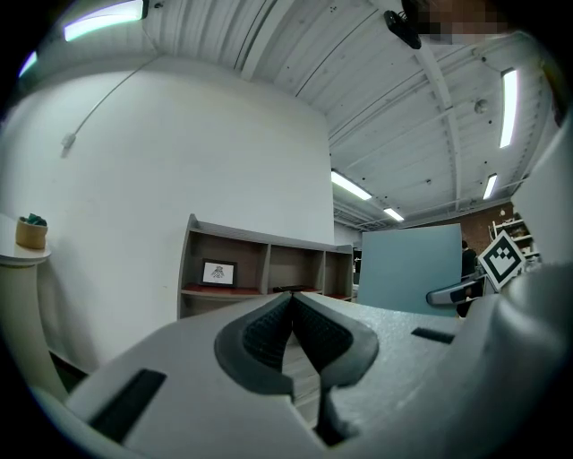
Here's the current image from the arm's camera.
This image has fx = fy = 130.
Operator: how far away is pixel column 368, row 223 from the camera in this shot
Reply in plain English.
Robot: The camera is 14.8 feet from pixel column 368, row 223.
Operator: Estimate depth: the shelf near column 260, row 269. Reply in plain English.
Robot: I'd say 1.8 feet.
